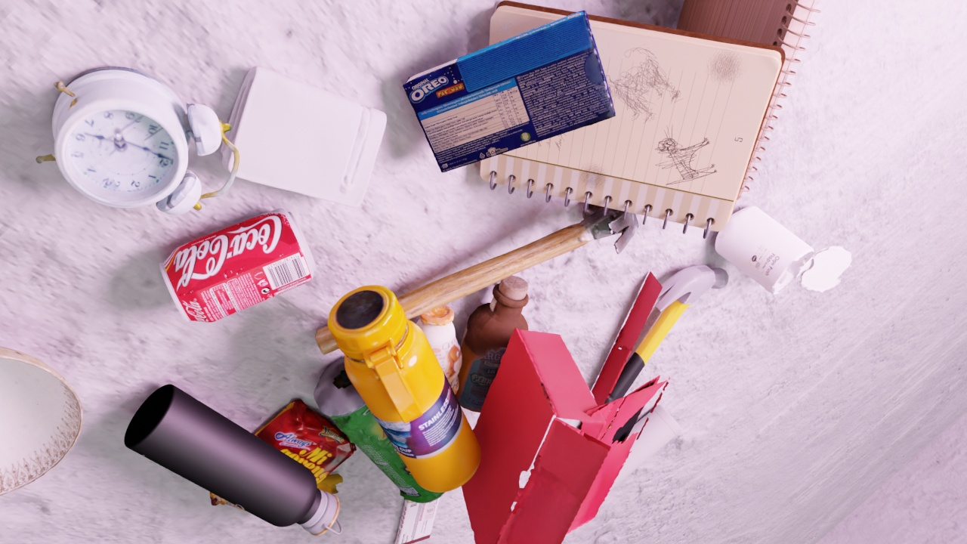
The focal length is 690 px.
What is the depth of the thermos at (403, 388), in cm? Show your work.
Opposite edges: (349, 292), (461, 486)
Physical span across the line of sight ≈ 20.5 cm
Apparent span = √((461 - 349)² + (486 - 292)²) = 224 px
Depth = focal length × physical span / apparent span = 690 × 20.5 / 224 = 63.1 cm
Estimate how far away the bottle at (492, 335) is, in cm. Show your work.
Opposite edges: (525, 280), (458, 398)
Physical span across the line of sight ≈ 14.7 cm
Apparent span = √((525 - 458)² + (398 - 280)²) = 136 px
Depth = focal length × physical span / apparent span = 690 × 14.7 / 136 = 74.6 cm
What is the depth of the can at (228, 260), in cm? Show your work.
Opposite edges: (171, 295), (304, 239)
Physical span across the line of sight ≈ 11.4 cm
Apparent span = √((304 - 171)² + (295 - 239)²) = 144 px
Depth = focal length × physical span / apparent span = 690 × 11.4 / 144 = 54.6 cm
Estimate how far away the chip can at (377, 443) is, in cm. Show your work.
Opposite edges: (326, 365), (426, 502)
Physical span across the line of sight ≈ 18.4 cm
Apparent span = √((426 - 326)² + (502 - 365)²) = 170 px
Depth = focal length × physical span / apparent span = 690 × 18.4 / 170 = 74.7 cm
